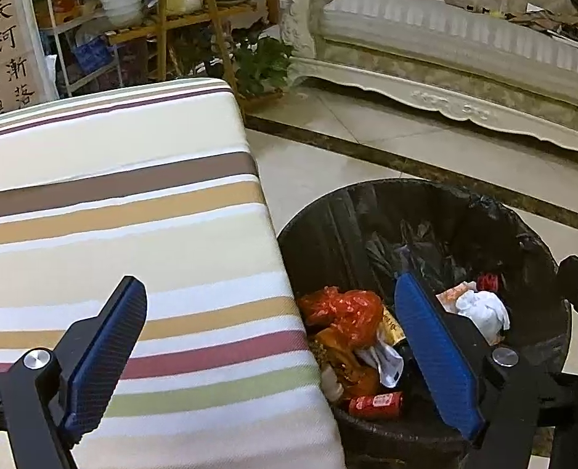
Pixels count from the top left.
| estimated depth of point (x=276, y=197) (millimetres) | 1202 |
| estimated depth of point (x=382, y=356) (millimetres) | 311 |
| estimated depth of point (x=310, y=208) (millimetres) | 353 |
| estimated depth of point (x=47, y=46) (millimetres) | 991 |
